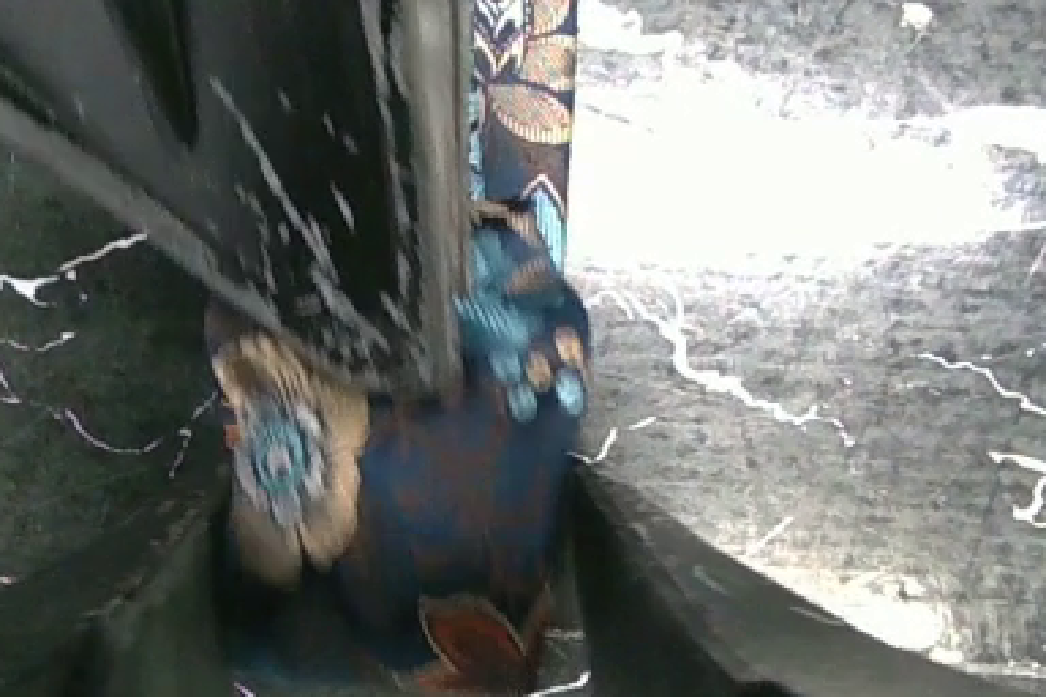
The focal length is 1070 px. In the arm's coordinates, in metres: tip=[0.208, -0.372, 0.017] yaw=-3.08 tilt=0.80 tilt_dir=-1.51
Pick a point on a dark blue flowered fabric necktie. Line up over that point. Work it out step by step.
Dark blue flowered fabric necktie: pixel (393, 526)
Spot straight below the gripper: (409, 485)
Gap right in the image ≈ -0.002 m
Gap up in the image ≈ 0.004 m
Image right, in the arm's axes = (cos(yaw), sin(yaw)) = (cos(-3.08), sin(-3.08)) = (-0.998, -0.062)
Image up, in the arm's axes = (-sin(yaw), cos(yaw)) = (0.062, -0.998)
Move = gap right * image right + gap up * image up = -0.002 * (-0.998, -0.062) + 0.004 * (0.062, -0.998) = (0.002, -0.004) m
Goal = tip + move = (0.208, -0.372) + (0.002, -0.004) = (0.210, -0.376) m
Distance to move = sqrt(0.002^2 + (-0.004)^2) = 0.004 m
Lined up already (within 0.02 m)? 0.004 < 0.02, so yes
